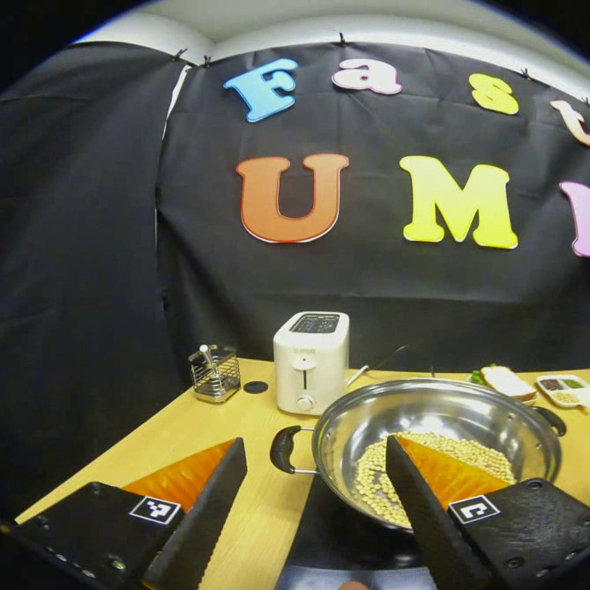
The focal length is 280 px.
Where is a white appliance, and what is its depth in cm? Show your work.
Location: (310, 340)
Edge pixels: (275, 362), (347, 362)
Apparent span = 347 - 275 = 72 px
Actual span: about 11.6 cm
Depth = focal length * actual span / apparent span = 280 * 11.6 / 72 = 45.1 cm
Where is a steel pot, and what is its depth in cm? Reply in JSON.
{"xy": [455, 408], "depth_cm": 34.6}
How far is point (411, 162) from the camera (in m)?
0.628
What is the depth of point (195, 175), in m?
0.670
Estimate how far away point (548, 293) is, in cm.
61.1
